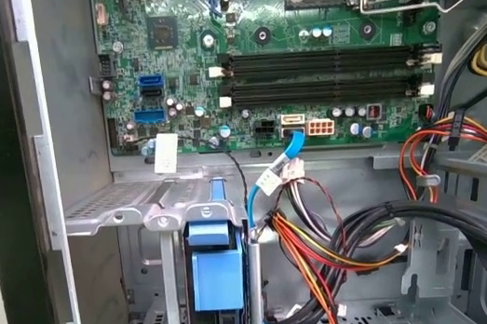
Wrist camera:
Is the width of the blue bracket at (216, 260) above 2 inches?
no
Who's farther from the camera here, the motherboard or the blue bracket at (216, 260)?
the motherboard
